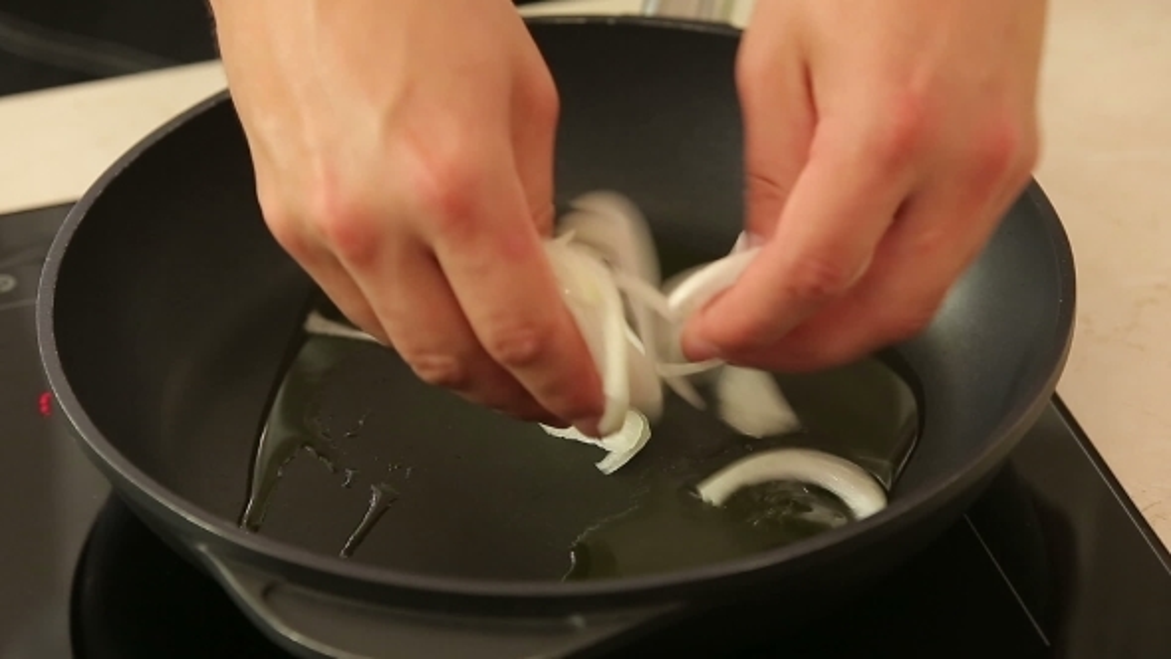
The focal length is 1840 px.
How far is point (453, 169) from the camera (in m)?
0.388
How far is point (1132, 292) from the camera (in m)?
0.547
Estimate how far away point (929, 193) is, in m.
0.408
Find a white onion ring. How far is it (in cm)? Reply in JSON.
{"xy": [798, 471], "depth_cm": 48.9}
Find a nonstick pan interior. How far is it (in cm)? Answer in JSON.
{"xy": [471, 473], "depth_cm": 49.5}
